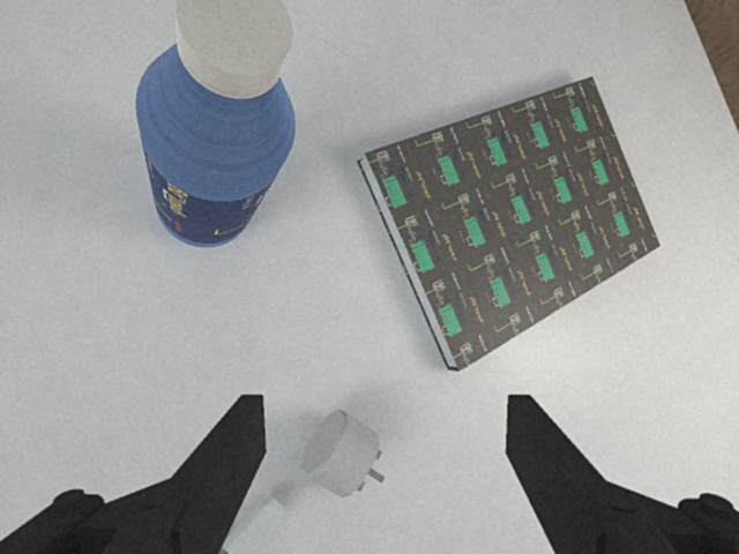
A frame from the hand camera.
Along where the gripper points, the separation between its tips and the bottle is 2.9 cm.
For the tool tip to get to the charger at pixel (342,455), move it 2.4 cm left, 8.4 cm down and 12.5 cm forward.
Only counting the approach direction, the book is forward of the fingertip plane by 25.0 cm.
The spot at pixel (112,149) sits 24.7 cm from the gripper's fingertips.
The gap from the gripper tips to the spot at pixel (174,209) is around 15.0 cm.
